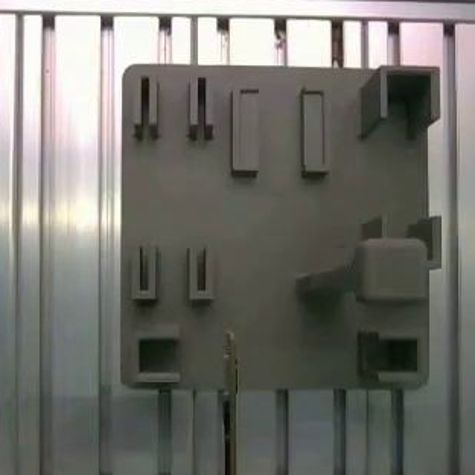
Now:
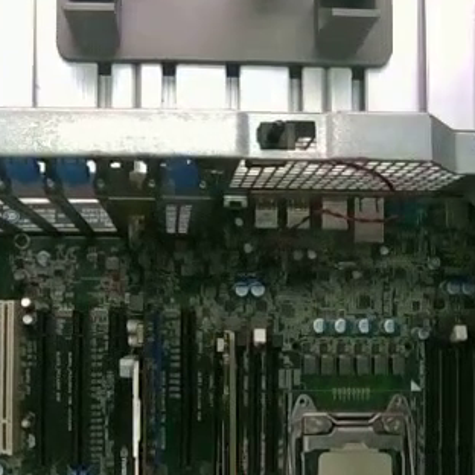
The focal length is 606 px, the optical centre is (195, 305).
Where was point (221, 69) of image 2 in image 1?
[272, 394]
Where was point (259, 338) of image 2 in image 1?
out of view
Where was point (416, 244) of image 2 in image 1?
out of view
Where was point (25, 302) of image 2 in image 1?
out of view
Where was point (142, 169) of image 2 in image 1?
out of view
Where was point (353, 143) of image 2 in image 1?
out of view
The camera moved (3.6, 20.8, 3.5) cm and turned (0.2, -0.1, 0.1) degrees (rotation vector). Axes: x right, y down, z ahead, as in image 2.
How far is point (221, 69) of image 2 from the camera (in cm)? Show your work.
Match in image 1: (272, 394)
Lens distortion: small
Without the rotation = (272, 394) rotated by (-0.2, 0.1, -0.1) degrees = (273, 396)
Shift in y = 396 - 69 = 327 px
Pixels from centre = 396 - 305 = 91 px
Depth = (focal length * move down - pixels from centre * move ahead) / shift = (606 * 20.8 - 91 * 3.5) / 327 = (12604.8 - 318.5) / 327 = 12286.3 / 327 = 37.6 cm
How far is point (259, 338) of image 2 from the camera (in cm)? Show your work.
Match in image 1: out of view, so can't triangulate
Depth ~ 33.3 cm
